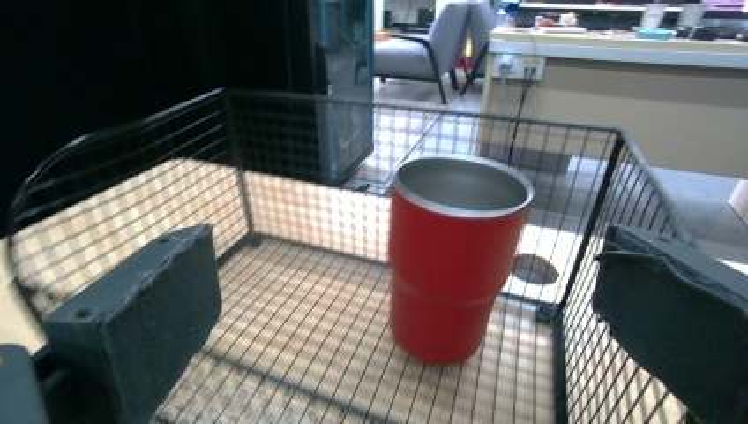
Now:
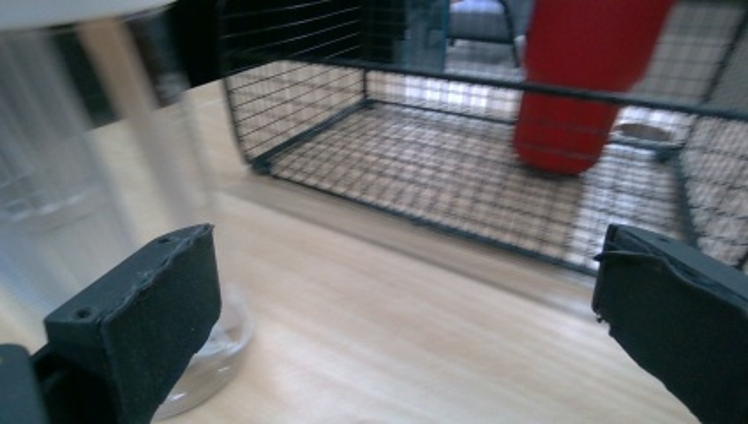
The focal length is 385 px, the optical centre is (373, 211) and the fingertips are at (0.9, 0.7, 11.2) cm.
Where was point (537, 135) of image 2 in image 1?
[411, 335]
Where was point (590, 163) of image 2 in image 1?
[470, 353]
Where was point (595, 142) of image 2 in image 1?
[470, 340]
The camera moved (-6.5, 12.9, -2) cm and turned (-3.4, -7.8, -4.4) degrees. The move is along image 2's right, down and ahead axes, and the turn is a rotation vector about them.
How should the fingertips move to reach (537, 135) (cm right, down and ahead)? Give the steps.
Same point in image 1: (411, 335)
Lens distortion: small
With the camera's turn undone = (411, 335) rotated by (3.4, 7.8, 4.4) degrees = (455, 317)
Parallax in y = 317 - 135 = 182 px
Pixels from centre = 317 - 211 = 106 px
Depth = (focal length * move down - pixels from centre * move ahead) / parallax = (385 * 12.9 - 106 * (-2)) / 182 = (4966.5 - (-212)) / 182 = 5178.5 / 182 = 28.5 cm
Right of the camera = (x - centre x) * depth / focal length = (537 - 373) * 28.5 / 385 = 12.1 cm
Down from the camera = (y - centre y) * depth / focal length = (135 - 211) * 28.5 / 385 = -5.6 cm
Offset = (right, down, depth) - fingertips = (12.1, -5.6, 28.5) - (0.9, 0.7, 11.2) = (11.2, -6.3, 17.3) cm
Is that point where the fingertips would close? no
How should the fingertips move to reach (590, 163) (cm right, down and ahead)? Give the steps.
Same point in image 1: (470, 353)
Lens distortion: small
With the camera's turn undone = (470, 353) rotated by (3.4, 7.8, 4.4) degrees = (515, 342)
Parallax in y = 342 - 163 = 179 px
Pixels from centre = 342 - 211 = 131 px
Depth = (focal length * move down - pixels from centre * move ahead) / parallax = (385 * 12.9 - 131 * (-2)) / 179 = (4966.5 - (-262)) / 179 = 5228.5 / 179 = 29.2 cm
Right of the camera: about 16.6 cm
Down from the camera: about -3.7 cm
Offset = (right, down, depth) - fingertips = (16.6, -3.7, 29.2) - (0.9, 0.7, 11.2) = (15.7, -4.4, 18.0) cm
Is that point where the fingertips would close? no
